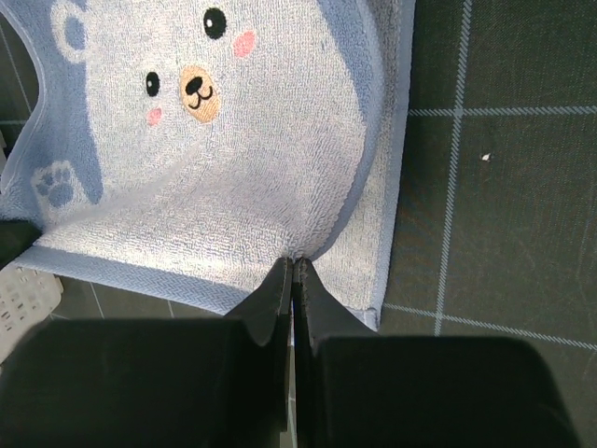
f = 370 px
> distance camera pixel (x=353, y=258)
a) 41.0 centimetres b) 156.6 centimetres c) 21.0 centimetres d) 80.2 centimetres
c
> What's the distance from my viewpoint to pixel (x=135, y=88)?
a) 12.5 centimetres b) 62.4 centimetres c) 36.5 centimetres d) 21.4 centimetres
d
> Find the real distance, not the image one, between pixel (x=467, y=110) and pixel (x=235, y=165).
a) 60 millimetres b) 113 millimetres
b
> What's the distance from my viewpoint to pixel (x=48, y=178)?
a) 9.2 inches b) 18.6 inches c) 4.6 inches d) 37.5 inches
a
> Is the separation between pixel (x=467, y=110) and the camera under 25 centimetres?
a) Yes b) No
a
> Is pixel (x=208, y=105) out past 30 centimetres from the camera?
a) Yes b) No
b
